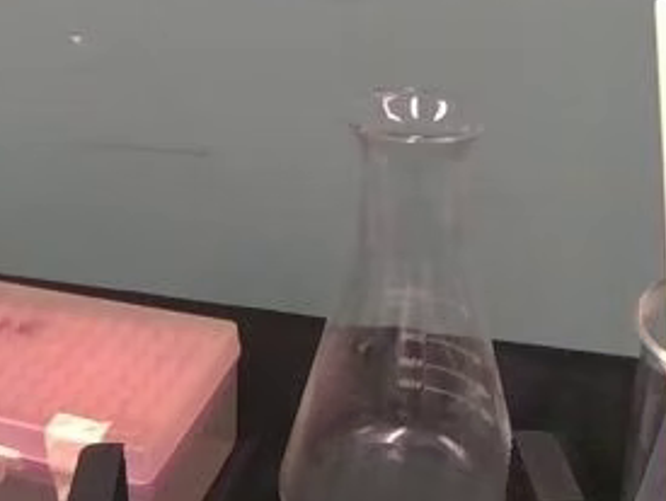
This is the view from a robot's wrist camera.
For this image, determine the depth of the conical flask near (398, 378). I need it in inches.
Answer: 12.2 inches
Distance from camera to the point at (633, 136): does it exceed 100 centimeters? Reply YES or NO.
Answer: NO
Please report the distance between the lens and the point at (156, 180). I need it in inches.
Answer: 30.2 inches
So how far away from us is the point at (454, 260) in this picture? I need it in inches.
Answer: 11.9 inches
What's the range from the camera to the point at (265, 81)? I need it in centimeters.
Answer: 70.6 centimeters
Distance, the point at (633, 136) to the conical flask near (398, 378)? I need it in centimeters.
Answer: 41.9 centimeters
